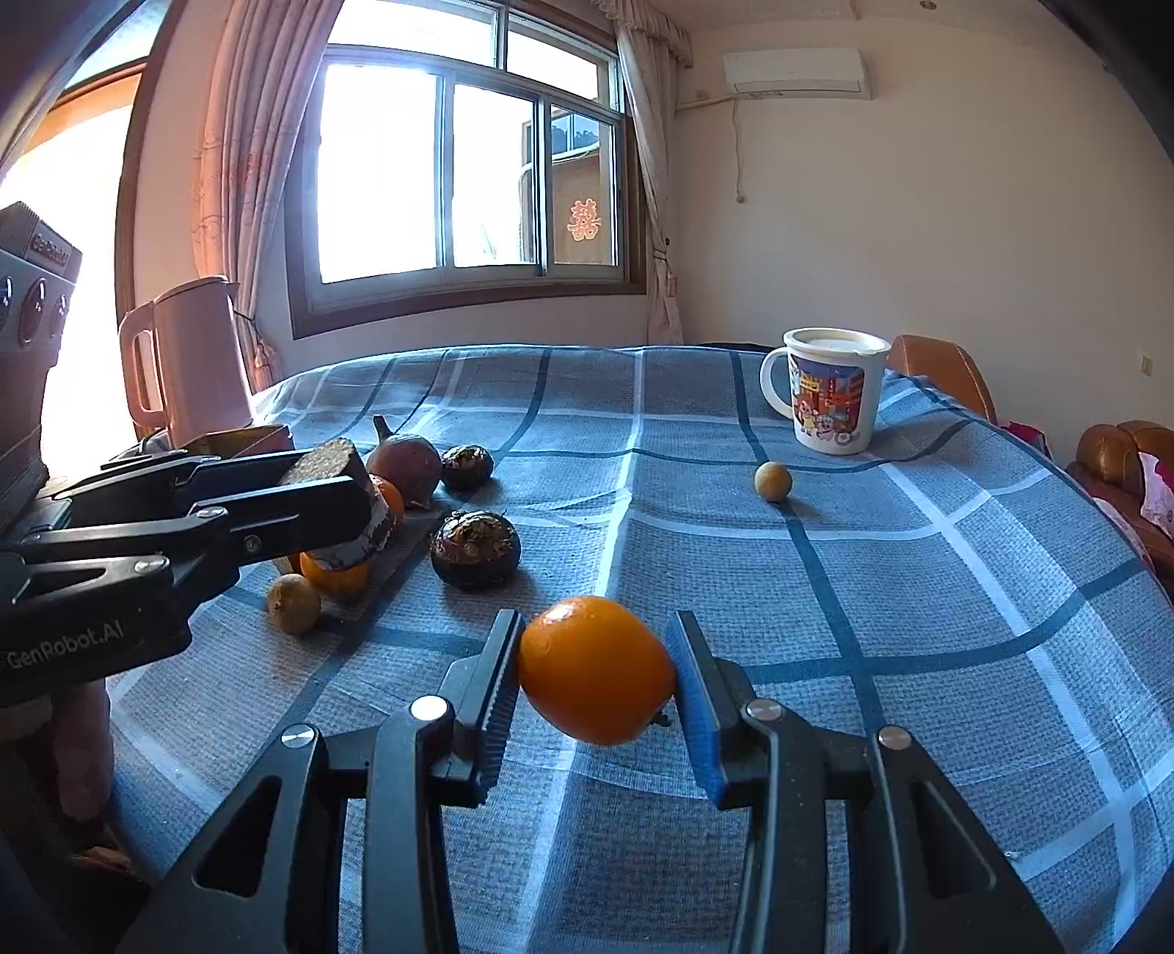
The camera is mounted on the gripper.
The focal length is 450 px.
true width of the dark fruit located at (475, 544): 0.04 m
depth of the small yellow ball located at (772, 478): 0.27 m
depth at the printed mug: 0.31 m
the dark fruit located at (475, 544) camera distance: 0.20 m
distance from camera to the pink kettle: 0.41 m
